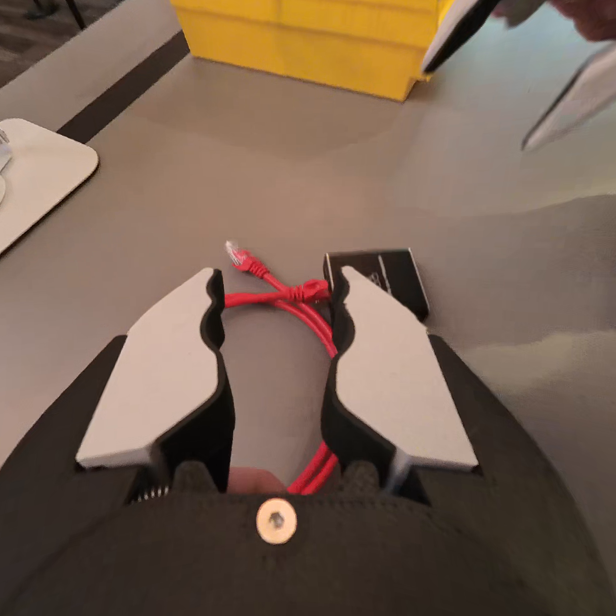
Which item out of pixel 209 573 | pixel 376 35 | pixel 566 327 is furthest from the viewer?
pixel 376 35

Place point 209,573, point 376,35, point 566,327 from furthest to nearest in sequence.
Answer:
point 376,35 > point 566,327 > point 209,573

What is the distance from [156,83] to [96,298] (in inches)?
11.08

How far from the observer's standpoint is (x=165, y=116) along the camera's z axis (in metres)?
0.324

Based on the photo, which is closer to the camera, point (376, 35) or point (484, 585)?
point (484, 585)

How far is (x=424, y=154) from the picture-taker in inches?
11.59

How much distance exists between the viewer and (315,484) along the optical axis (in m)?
0.172

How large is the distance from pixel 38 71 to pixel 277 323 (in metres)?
0.473

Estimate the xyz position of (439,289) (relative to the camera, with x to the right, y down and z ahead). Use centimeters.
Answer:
(8.9, -1.4, 23.5)

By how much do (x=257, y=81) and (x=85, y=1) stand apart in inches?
116.02

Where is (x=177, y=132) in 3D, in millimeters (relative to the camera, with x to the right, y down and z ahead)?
(-135, -182, 313)

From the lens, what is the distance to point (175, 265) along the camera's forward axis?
9.60 inches

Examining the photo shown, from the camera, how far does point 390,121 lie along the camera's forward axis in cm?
31.5

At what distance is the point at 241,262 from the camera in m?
0.229

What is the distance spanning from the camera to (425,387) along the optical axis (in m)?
0.079

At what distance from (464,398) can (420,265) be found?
181mm

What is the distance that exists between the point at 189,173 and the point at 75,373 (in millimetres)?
195

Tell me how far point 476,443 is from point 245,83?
1.344 feet

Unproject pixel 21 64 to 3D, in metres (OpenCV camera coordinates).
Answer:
(-1.709, -1.452, 1.704)

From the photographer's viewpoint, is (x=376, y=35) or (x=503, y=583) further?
(x=376, y=35)

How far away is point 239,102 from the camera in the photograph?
33.3 centimetres

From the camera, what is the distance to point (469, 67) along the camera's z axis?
351mm

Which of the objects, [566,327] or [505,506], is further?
[566,327]
